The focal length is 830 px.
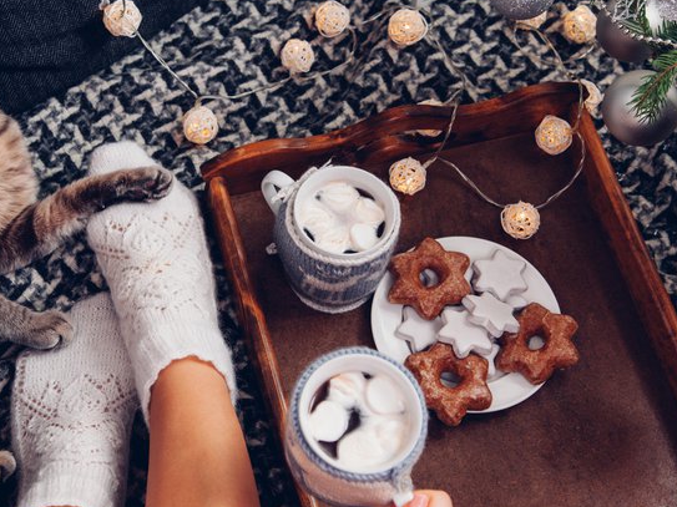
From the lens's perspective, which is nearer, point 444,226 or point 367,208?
point 367,208

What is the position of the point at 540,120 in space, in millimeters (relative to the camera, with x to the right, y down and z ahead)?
(269, -179, 1126)

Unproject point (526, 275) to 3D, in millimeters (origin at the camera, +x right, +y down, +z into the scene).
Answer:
(229, 27, 1039)

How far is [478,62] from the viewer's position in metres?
1.25

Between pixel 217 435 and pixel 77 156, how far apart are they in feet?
1.65

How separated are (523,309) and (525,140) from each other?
0.83 ft

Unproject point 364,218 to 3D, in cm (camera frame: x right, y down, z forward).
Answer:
(3, -4, 91)

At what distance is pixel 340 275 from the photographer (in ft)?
2.98

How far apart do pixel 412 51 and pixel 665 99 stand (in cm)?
40

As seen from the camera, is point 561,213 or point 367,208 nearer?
point 367,208

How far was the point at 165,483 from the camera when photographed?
0.91m

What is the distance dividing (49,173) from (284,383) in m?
0.49

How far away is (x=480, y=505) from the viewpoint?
96cm

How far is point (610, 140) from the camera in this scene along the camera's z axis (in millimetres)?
1210

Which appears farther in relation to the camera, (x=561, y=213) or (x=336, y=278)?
(x=561, y=213)

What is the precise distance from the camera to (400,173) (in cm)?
108

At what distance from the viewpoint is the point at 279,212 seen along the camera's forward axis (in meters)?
0.94

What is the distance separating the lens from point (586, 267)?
42.5 inches

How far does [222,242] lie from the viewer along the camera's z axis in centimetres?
106

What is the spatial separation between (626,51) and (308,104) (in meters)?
0.45

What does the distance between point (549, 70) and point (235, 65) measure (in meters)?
0.47
